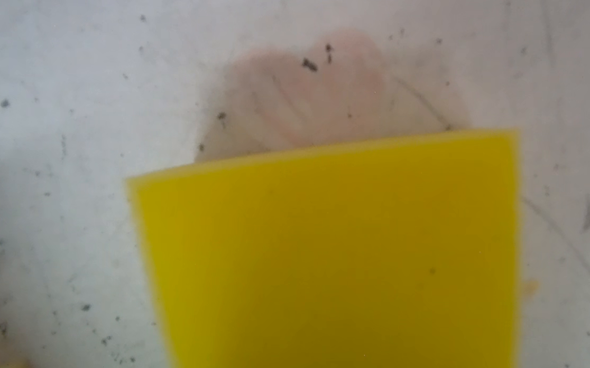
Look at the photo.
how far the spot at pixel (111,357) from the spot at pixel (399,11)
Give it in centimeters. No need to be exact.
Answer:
12 centimeters
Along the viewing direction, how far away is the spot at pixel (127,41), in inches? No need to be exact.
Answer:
4 inches
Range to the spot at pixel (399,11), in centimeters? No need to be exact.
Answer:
8 centimeters
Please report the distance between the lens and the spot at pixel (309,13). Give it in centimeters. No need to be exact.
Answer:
9 centimeters
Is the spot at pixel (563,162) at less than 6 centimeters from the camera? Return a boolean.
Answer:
False
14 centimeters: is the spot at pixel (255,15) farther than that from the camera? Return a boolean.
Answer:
False
